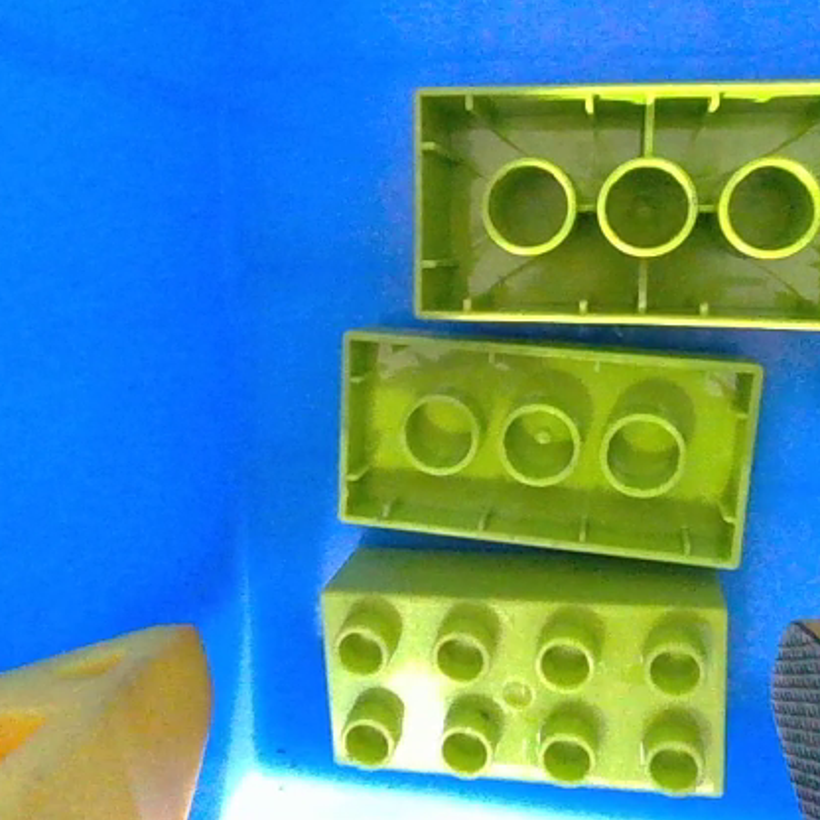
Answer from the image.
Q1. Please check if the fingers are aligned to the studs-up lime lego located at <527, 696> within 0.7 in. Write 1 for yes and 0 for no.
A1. 0

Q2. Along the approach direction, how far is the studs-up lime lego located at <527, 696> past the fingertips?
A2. The studs-up lime lego located at <527, 696> lies ahead of the gripper tips, along the gripper axis, by 0.8 in.

